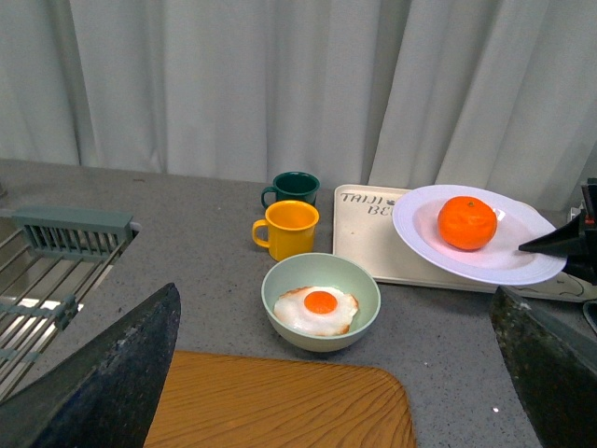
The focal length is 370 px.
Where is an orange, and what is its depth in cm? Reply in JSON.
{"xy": [467, 221], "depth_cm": 48.8}
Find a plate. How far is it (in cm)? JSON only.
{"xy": [498, 263], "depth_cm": 48.2}
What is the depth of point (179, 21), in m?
0.60
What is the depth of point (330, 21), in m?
0.58
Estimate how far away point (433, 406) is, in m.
0.37
